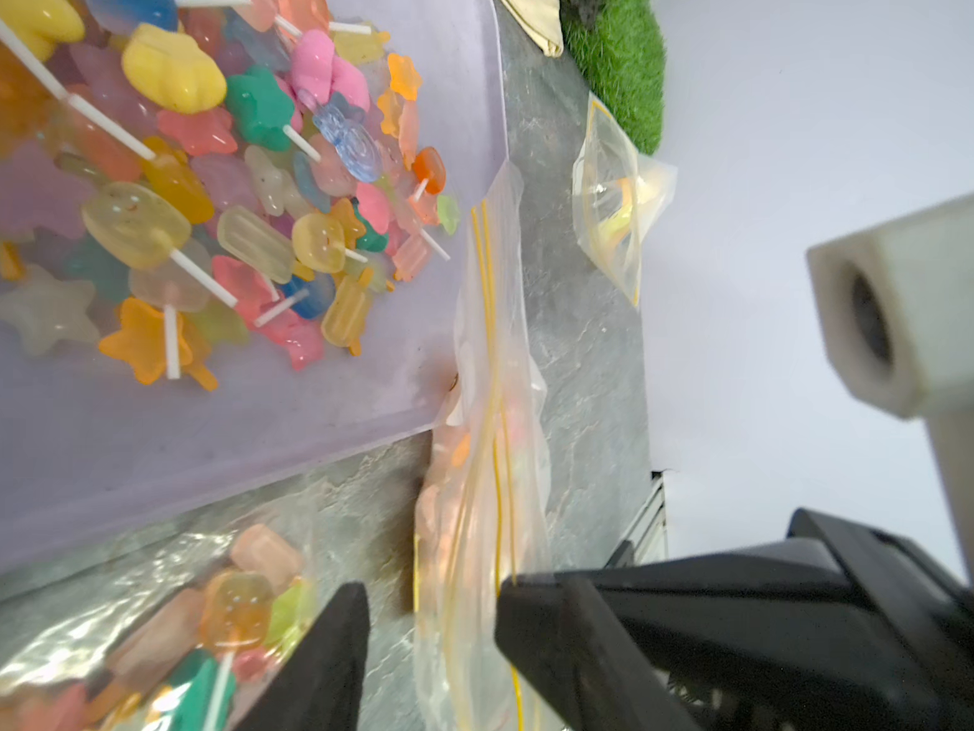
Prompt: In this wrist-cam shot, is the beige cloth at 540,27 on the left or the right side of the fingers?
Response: right

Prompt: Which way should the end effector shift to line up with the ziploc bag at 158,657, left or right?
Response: left

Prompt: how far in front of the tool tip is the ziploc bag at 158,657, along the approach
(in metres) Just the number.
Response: 0.012

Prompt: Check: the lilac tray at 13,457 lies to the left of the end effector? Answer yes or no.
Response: Yes.

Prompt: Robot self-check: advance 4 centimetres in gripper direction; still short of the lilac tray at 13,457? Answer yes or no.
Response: No.

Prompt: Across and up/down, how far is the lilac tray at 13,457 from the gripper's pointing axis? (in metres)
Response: 0.109 left, 0.023 up

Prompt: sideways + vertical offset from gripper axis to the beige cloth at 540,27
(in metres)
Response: 0.072 right, 0.168 up

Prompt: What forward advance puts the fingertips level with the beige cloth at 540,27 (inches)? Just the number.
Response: 14.5

